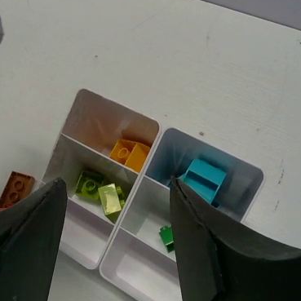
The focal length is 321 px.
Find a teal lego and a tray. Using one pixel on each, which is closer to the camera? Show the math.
Teal lego: at (205, 177), depth ~ 28.1 cm
Tray: at (151, 264), depth ~ 36.9 cm
Compare the depths: 28.1 < 36.9
Closer to the camera: teal lego
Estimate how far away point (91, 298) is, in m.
0.368
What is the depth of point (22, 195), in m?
0.421
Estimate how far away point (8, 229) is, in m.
0.086
